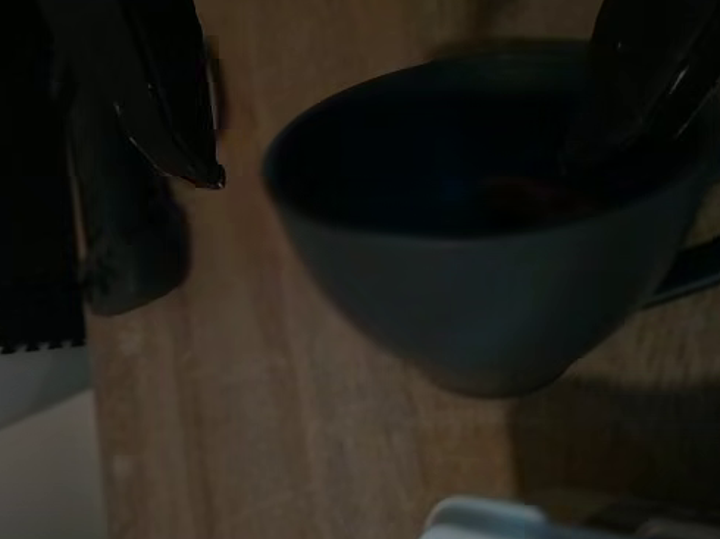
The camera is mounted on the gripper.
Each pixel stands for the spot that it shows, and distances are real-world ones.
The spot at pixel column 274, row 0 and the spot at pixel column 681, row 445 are 23 centimetres apart.
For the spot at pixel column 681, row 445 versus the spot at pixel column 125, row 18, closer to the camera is the spot at pixel column 125, row 18.
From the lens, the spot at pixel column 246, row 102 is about 27 centimetres away.
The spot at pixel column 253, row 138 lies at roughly 27 centimetres from the camera.
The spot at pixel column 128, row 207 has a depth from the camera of 30 centimetres.
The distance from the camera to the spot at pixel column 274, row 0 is 25 centimetres.
